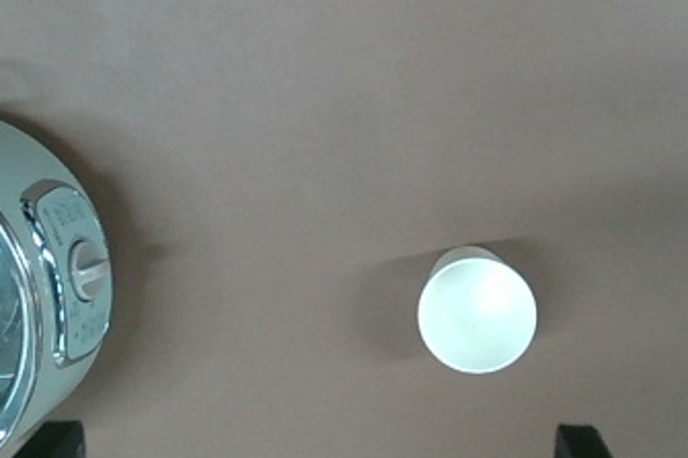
Query: Set the gripper width for the cup: how wide is it? Report lengths in centimetres. A rough figure will do.
Result: 8
Query: Estimate the distance from the camera to the cup. Report lengths in centimetres. A rough figure will do.
Result: 52
